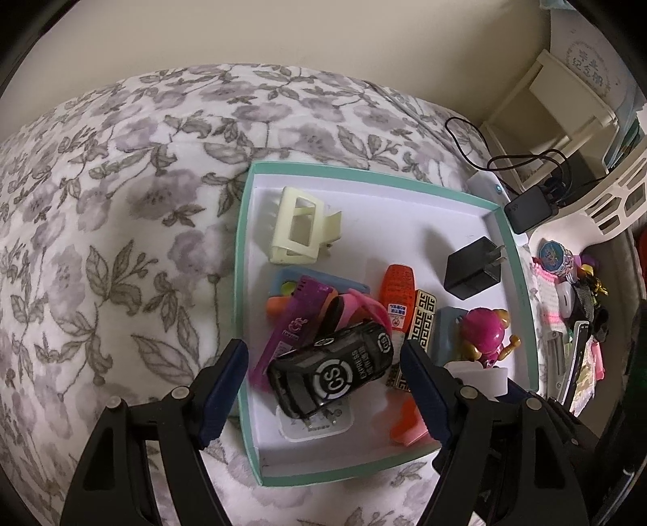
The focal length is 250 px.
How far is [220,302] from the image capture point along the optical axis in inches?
6.68

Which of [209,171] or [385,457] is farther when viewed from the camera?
[209,171]

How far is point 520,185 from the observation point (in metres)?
0.345

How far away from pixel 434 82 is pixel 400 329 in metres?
0.490

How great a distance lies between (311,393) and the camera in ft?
0.321

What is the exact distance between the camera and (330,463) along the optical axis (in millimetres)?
145

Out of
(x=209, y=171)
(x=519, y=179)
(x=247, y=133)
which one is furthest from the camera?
(x=519, y=179)

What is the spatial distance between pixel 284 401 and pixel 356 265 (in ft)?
0.416

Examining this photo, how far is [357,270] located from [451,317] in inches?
3.57

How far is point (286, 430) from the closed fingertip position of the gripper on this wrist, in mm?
53

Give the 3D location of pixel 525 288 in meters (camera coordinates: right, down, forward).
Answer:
(0.236, 0.012, 0.218)

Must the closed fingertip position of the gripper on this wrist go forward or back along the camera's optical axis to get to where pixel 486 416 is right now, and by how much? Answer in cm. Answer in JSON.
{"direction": "back", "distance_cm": 7.3}

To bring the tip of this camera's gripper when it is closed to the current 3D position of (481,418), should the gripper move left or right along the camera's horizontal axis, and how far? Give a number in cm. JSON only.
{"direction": "right", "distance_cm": 5.0}

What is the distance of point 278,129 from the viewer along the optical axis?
235 millimetres

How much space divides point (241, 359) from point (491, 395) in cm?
13.8

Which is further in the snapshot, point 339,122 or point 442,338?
point 339,122

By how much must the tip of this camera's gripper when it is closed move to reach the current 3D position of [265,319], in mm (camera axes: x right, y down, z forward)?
(-40, -5, 41)

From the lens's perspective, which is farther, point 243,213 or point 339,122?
point 339,122

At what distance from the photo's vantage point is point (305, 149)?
0.233 m

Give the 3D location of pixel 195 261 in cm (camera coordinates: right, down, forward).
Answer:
(-9.8, -1.2, 17.4)

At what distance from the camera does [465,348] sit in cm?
17.1

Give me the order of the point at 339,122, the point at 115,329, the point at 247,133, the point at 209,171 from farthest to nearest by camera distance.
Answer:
the point at 339,122 > the point at 247,133 > the point at 209,171 > the point at 115,329

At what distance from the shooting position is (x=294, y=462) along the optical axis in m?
0.142

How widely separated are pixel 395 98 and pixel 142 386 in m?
0.500

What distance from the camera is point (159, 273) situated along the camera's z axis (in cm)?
16.4

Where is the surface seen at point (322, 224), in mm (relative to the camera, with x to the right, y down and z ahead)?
(0, -39, 179)
